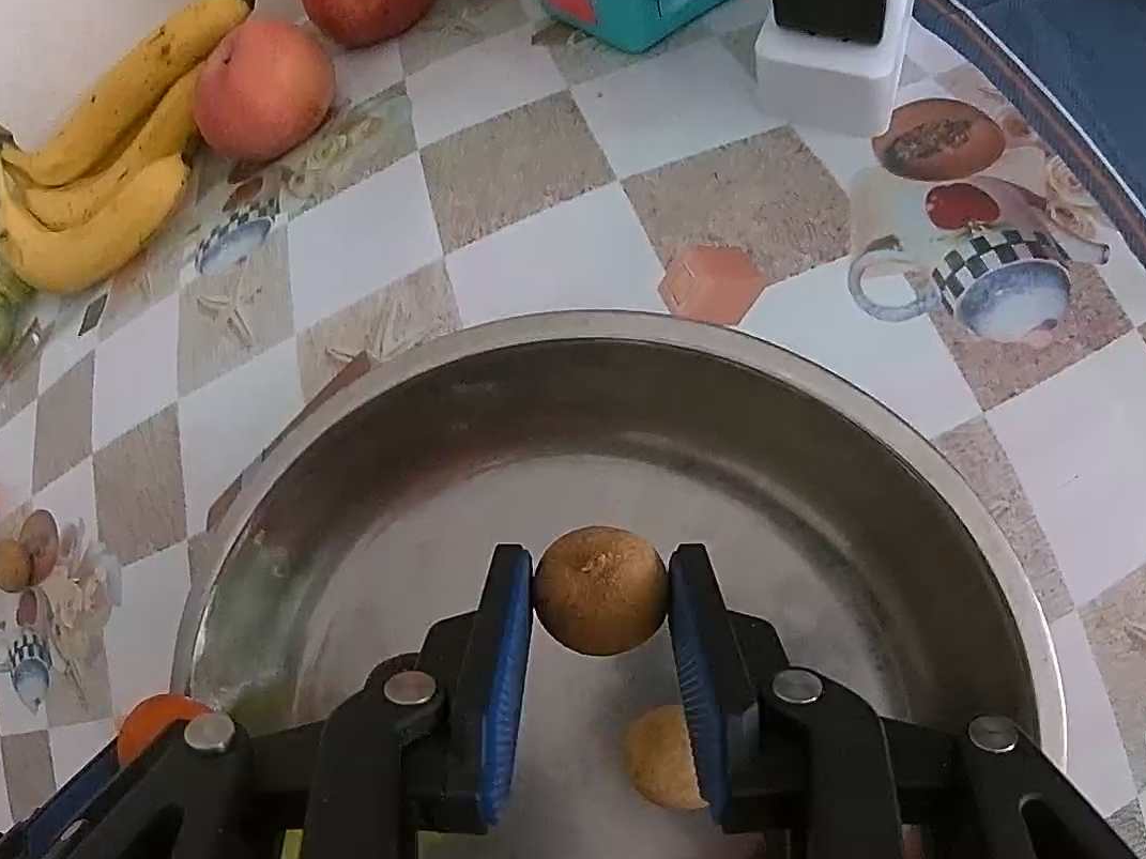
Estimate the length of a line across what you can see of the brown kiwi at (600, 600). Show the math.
Physical span ~ 2.3 cm
Opposite edges: (600, 526), (600, 655)
Span in the image = 655 - 526 = 129 px
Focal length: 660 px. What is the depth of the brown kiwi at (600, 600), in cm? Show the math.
Depth = focal length * physical span / span in the image = 660 * 2.3 / 129 = 11.8 cm
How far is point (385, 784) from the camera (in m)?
0.06
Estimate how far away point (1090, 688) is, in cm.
12.3
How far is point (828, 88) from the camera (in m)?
0.19
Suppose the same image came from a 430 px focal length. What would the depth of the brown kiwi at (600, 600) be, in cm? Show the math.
Depth = focal length * physical span / span in the image = 430 * 2.3 / 129 = 7.7 cm
